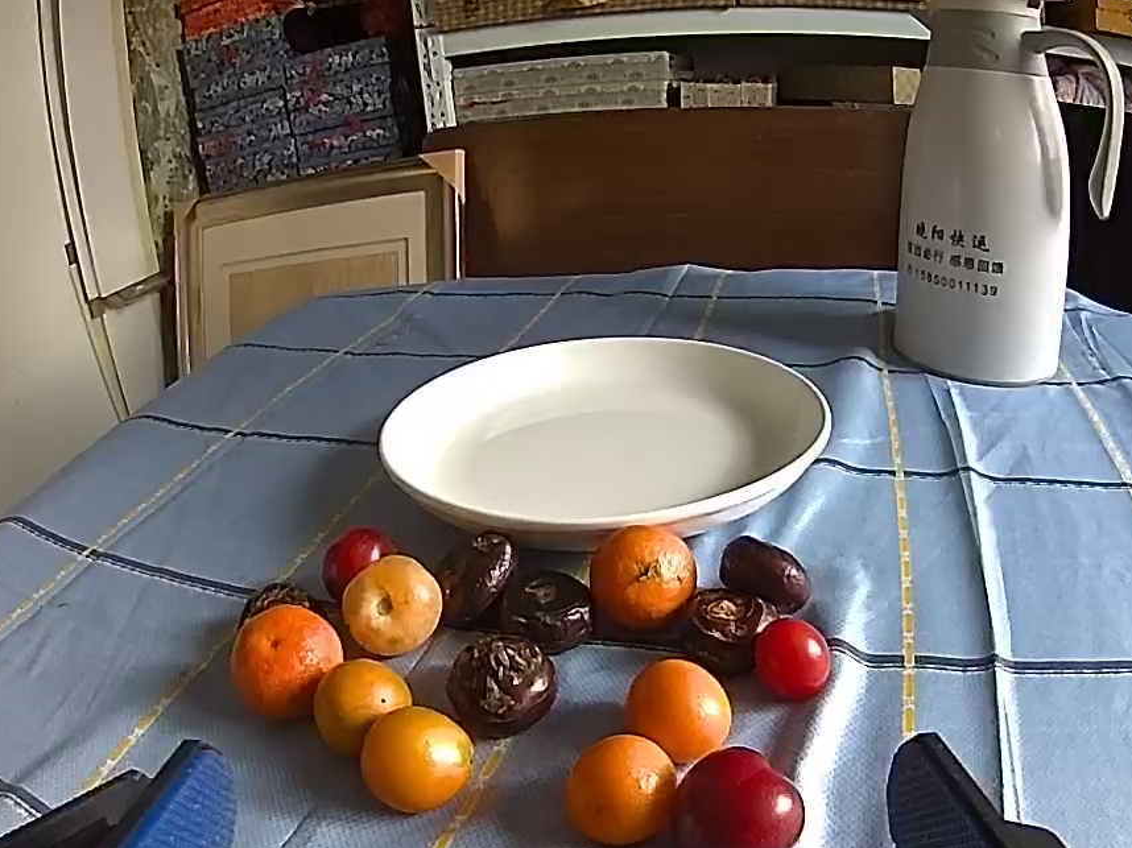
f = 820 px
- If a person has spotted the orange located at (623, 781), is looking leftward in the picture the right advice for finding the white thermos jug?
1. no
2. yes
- 1
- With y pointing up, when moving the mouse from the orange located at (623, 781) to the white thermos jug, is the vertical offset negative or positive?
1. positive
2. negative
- 1
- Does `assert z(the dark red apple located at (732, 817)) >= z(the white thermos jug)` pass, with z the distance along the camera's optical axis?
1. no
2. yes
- 1
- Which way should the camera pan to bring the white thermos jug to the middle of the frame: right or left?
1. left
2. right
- 2
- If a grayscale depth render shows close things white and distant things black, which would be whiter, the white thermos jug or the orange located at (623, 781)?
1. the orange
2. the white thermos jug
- 1
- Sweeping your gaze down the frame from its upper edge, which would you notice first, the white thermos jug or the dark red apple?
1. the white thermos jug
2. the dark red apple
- 1
